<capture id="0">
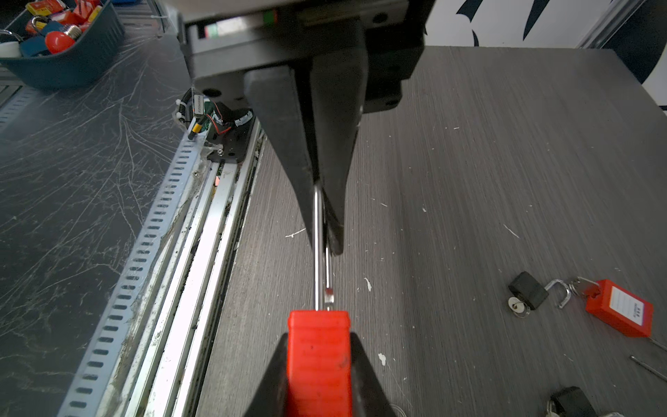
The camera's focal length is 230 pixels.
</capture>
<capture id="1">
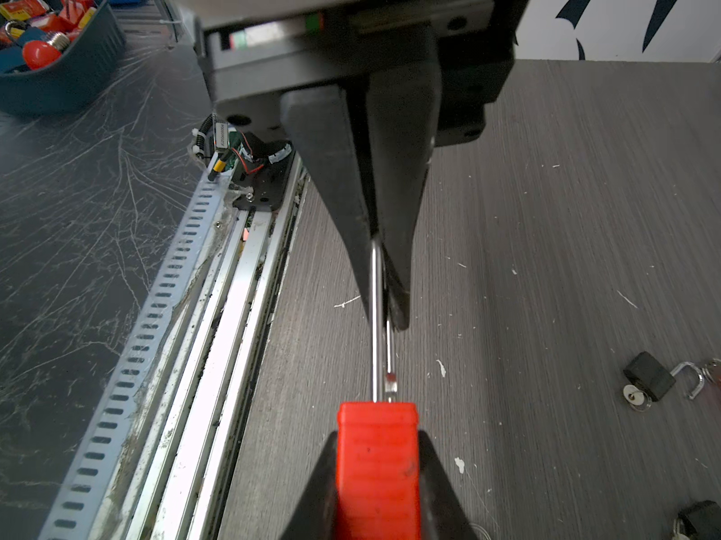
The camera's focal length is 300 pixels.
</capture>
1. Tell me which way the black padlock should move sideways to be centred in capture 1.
left
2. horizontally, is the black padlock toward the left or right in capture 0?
right
